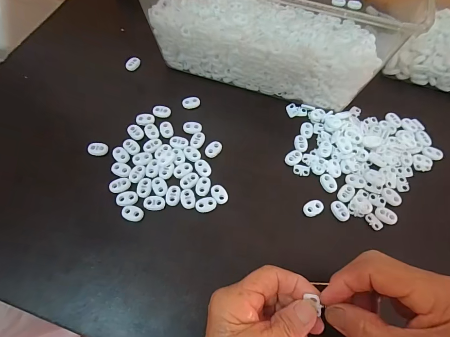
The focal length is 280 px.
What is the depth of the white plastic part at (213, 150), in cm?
33.5
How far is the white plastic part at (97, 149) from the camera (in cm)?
33.0
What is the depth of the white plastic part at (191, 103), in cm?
36.7
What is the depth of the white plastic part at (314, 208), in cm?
30.6
